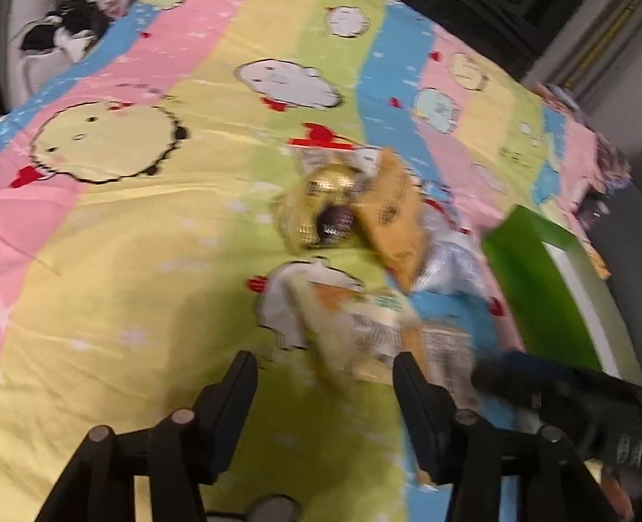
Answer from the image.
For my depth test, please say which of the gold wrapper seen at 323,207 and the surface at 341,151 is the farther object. surface at 341,151
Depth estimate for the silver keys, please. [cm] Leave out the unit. not in the image
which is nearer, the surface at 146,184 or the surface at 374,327 surface at 374,327
